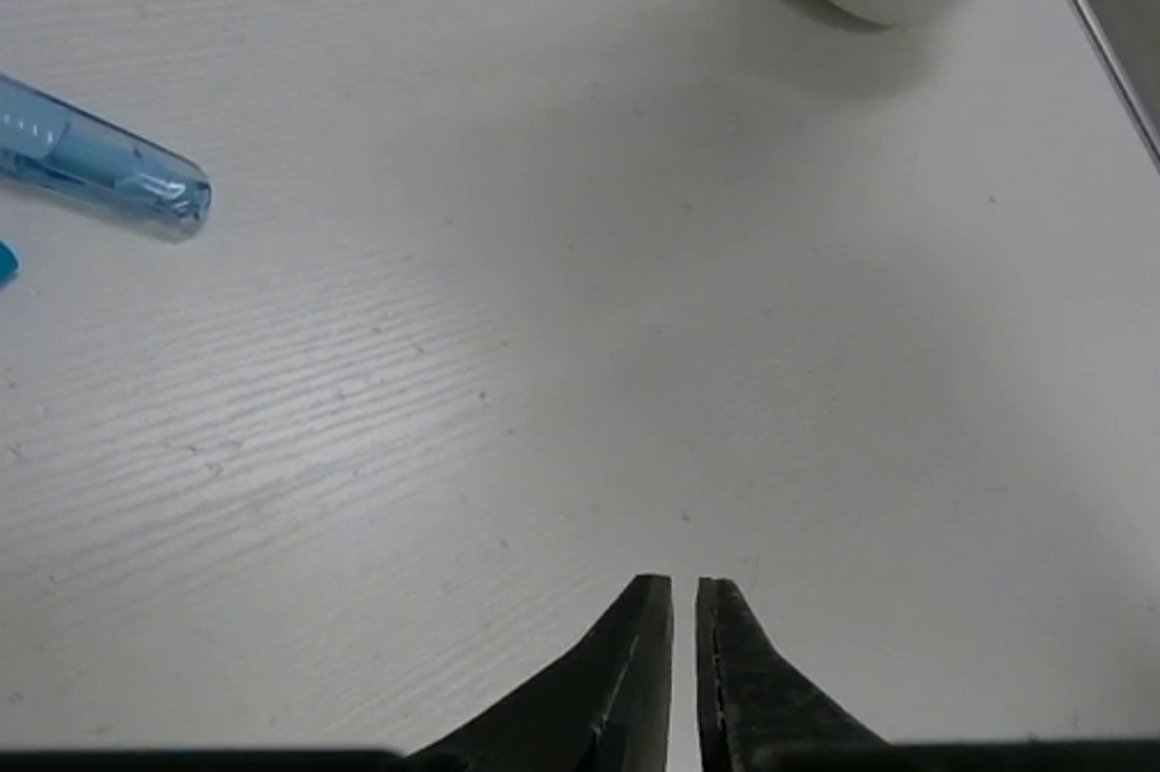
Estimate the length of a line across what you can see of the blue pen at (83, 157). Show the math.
Real span ≈ 2.2 cm
Endpoints: (67, 194), (100, 121)
Span in pixels = √((100 - 67)² + (194 - 121)²) = 80 px
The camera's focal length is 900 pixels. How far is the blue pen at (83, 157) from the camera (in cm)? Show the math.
Distance from the camera = focal length · real span / span in pixels = 900 · 2.2 / 80 = 24.8 cm
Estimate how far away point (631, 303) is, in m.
0.336
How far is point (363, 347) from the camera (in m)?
0.280
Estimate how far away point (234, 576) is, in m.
0.245
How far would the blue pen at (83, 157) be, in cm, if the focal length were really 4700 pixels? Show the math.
Distance from the camera = focal length · real span / span in pixels = 4700 · 2.2 / 80 = 129.2 cm
